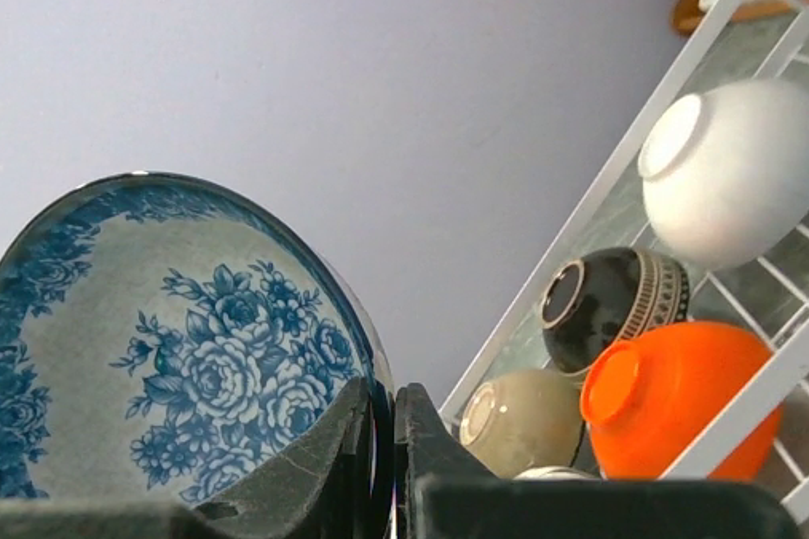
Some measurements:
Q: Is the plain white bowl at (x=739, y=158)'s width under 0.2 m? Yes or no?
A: Yes.
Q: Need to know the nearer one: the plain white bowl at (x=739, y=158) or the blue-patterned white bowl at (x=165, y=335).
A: That's the blue-patterned white bowl.
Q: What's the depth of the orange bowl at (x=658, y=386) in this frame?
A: Roughly 30.3 cm.
